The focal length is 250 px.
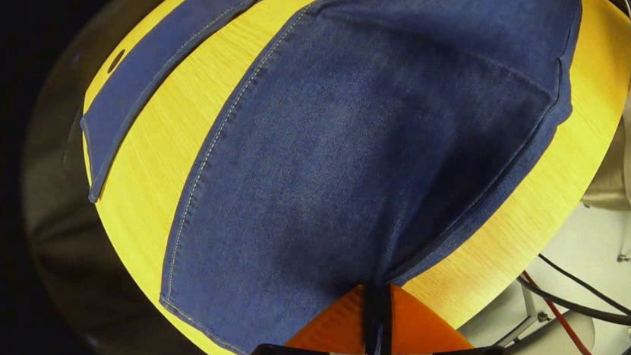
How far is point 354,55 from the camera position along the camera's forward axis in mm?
133

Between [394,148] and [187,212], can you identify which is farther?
[187,212]

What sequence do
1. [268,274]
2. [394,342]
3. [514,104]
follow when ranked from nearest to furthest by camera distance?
[394,342] < [514,104] < [268,274]

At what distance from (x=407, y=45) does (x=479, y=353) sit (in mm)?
180

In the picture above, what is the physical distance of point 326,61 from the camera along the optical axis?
0.454 feet

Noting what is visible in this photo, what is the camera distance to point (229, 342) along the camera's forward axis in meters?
0.16

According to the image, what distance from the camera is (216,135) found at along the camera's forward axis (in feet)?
0.54

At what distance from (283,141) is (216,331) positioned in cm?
18.7

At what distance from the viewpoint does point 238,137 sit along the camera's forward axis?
15.6cm

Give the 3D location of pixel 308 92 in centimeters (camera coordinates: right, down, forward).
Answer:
(-0.7, -5.8, 14.1)

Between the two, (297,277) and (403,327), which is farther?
(297,277)

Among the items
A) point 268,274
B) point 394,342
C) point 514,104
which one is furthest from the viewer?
point 268,274

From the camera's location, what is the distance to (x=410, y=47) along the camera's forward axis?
4.82 inches

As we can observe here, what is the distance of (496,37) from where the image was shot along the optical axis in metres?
0.10

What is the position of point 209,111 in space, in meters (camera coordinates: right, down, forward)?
(-0.085, -0.057, 0.170)

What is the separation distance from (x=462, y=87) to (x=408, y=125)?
0.04 meters

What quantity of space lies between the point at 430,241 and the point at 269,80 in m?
0.15

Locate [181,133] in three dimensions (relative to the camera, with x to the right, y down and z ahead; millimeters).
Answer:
(-115, -42, 178)

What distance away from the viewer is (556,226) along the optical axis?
0.09 meters

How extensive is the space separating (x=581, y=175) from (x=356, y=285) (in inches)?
6.72

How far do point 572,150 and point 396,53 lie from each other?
0.450 feet

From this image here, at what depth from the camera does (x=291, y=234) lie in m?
0.14

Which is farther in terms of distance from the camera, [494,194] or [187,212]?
[187,212]
